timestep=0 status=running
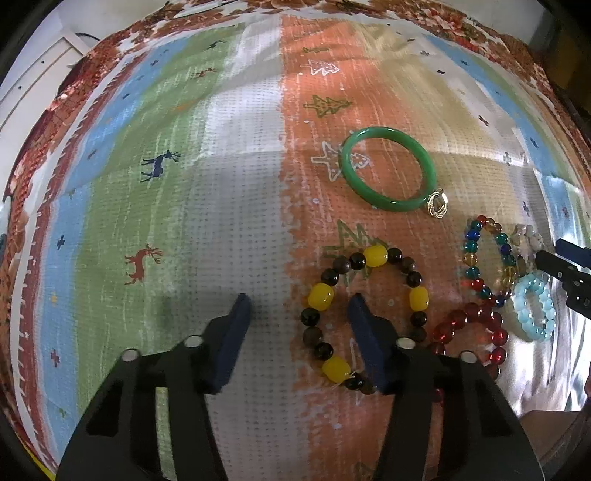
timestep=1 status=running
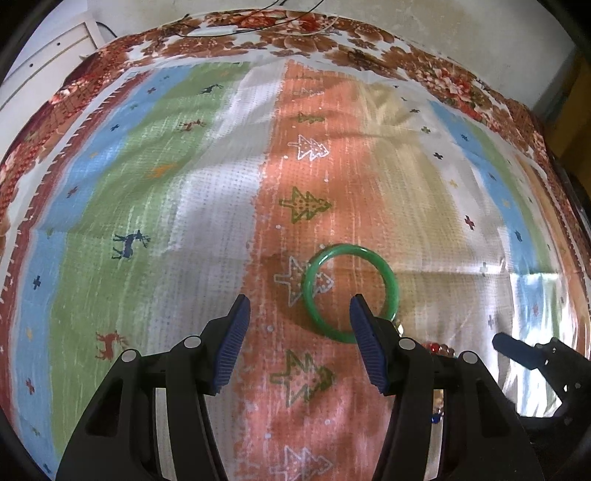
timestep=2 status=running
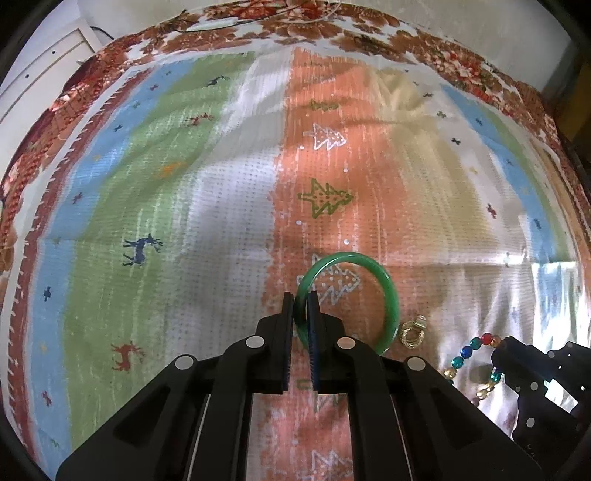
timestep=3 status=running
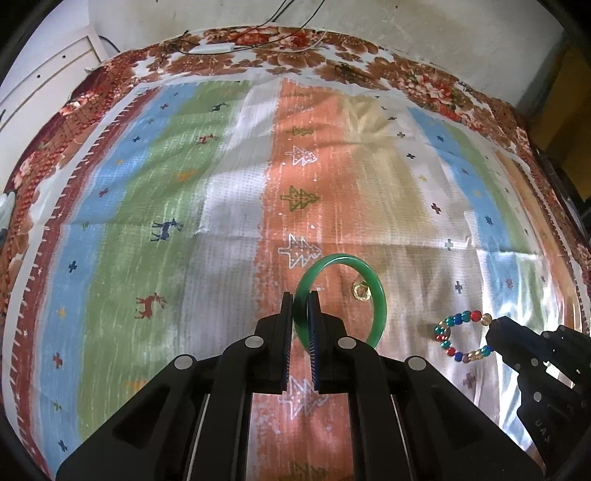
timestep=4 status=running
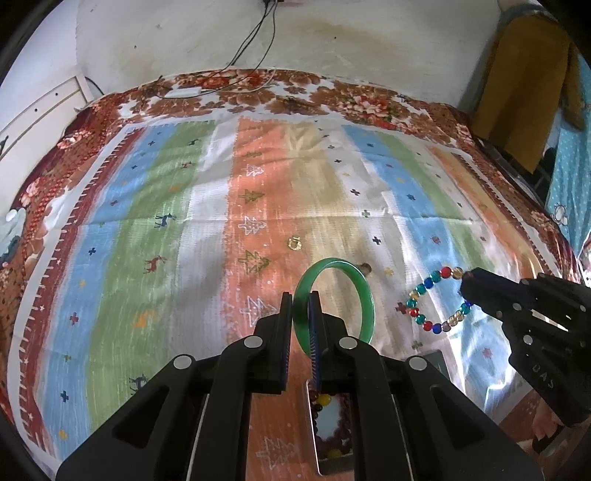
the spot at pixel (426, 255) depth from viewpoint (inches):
14.0
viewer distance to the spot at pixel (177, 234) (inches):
11.9
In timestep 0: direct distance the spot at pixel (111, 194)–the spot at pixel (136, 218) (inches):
2.0
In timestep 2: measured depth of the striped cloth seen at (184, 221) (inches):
6.2
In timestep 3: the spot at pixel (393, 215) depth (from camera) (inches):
10.3
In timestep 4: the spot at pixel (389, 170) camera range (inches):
20.0
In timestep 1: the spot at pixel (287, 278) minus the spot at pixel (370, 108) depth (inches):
-5.2
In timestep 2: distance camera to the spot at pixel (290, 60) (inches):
11.1
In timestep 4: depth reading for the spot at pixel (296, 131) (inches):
21.7
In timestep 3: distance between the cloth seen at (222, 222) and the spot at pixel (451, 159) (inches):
17.4
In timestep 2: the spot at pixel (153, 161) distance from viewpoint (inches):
7.2
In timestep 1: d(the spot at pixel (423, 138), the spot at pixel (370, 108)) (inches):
3.6
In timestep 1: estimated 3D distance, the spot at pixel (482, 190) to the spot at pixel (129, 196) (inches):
17.1
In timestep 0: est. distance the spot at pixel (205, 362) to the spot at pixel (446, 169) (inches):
7.9
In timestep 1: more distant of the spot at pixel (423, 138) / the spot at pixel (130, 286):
spot at pixel (423, 138)
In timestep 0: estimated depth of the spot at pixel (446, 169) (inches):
5.9
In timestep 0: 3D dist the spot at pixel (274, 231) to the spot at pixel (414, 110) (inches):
7.1
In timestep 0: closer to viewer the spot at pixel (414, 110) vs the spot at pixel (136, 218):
spot at pixel (136, 218)
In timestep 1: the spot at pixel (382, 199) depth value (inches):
8.1
